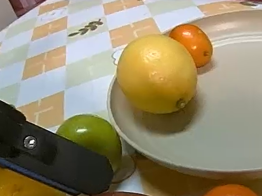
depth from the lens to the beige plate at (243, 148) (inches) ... 8.6
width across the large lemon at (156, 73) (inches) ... 2.1
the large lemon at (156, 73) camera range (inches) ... 9.3
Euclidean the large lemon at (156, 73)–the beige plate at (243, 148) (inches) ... 2.9
